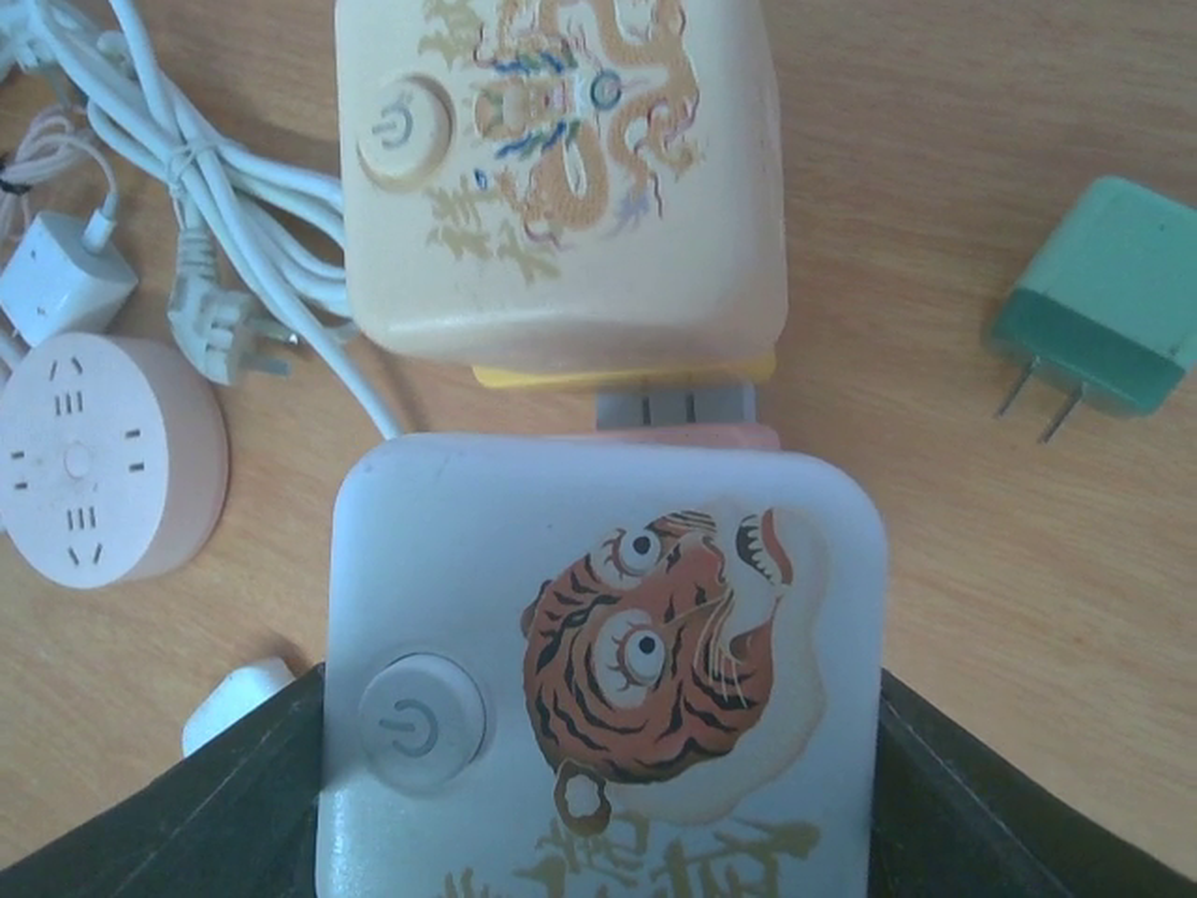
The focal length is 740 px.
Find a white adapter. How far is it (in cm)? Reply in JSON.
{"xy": [115, 440], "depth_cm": 27.7}
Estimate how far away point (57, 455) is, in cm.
28.8
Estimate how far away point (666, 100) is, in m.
0.085
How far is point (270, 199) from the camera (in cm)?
26.6
